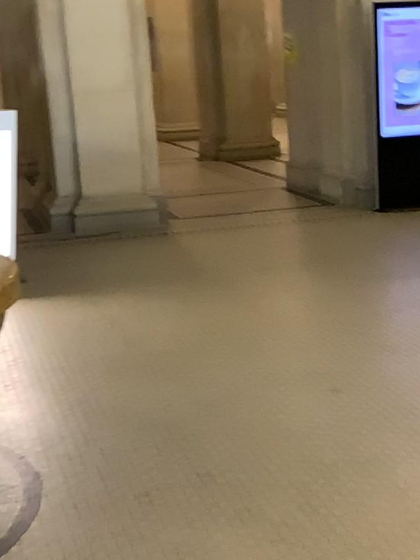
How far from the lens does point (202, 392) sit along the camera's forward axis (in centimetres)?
477

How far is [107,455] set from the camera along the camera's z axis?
4.16 meters

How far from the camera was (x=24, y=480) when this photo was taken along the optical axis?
13.0 ft

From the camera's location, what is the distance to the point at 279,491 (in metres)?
3.71
